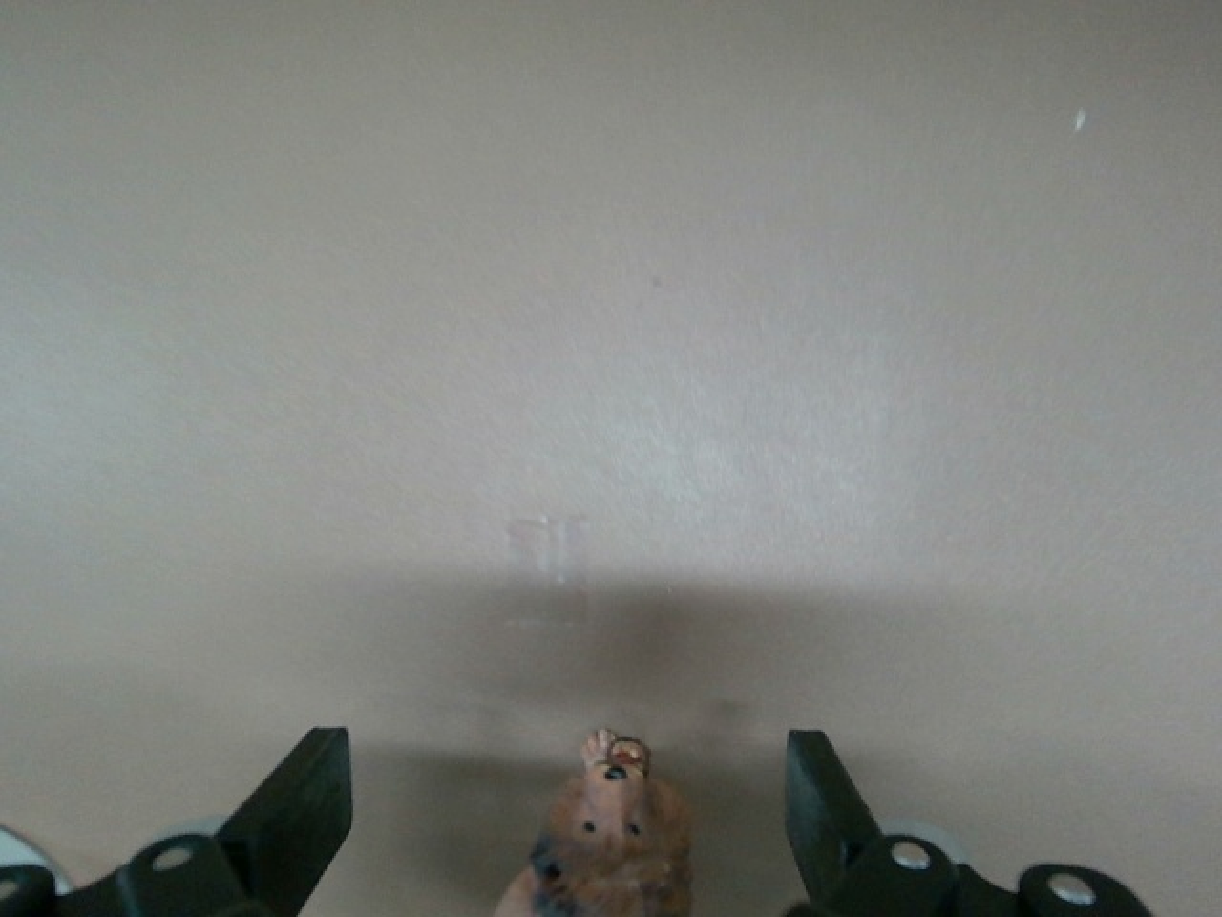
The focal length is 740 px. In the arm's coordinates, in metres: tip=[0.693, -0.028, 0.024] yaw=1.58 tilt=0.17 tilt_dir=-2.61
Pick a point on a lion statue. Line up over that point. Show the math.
Lion statue: pixel (617, 839)
Going straight down, the gripper lands at: (591, 703)
Error right in the image ≈ 0.013 m
Error up in the image ≈ -0.010 m
Image right, in the arm's axes = (cos(yaw), sin(yaw)) = (cos(1.58), sin(1.58)) = (-0.009, 1.000)
Image up, in the arm's axes = (-sin(yaw), cos(yaw)) = (-1.000, -0.009)
Move = error right · image right + error up · image up = 0.013 · (-0.009, 1.000) + (-0.010) · (-1.000, -0.009) = (0.010, 0.013) m
Target = tip + move = (0.693, -0.028) + (0.010, 0.013) = (0.703, -0.015) m
Distance to move = √(0.010² + 0.013²) = 0.016 m
Lined up before the move (within 0.02 m)? 0.016 < 0.02, so yes
